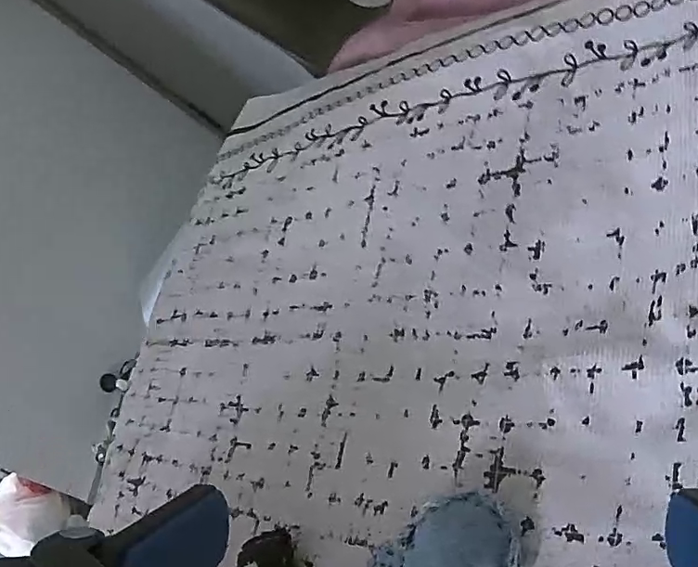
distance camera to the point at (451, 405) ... 30.4 centimeters
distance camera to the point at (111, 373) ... 143.8 centimeters
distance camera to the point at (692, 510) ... 10.4 centimeters
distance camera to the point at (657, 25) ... 30.9 centimeters
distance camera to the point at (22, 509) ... 130.0 centimeters
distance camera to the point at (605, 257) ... 28.3 centimeters
